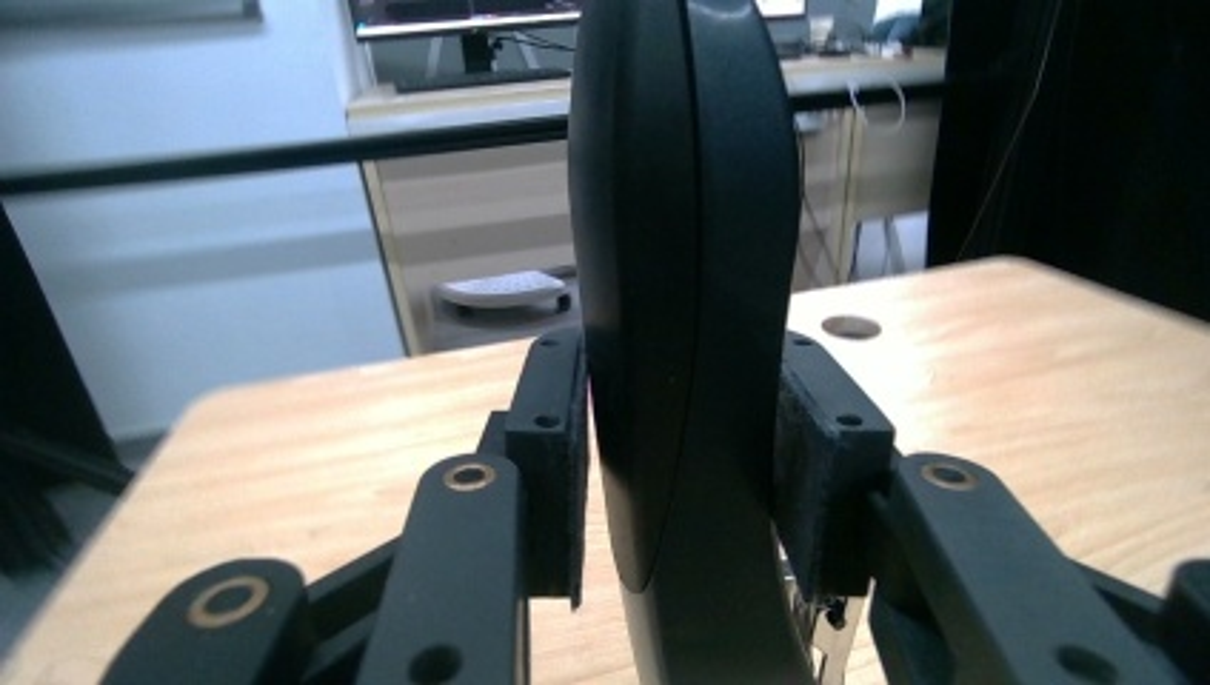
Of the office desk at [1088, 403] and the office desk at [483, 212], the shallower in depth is the office desk at [1088, 403].
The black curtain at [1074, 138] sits 1.195 meters from the camera.
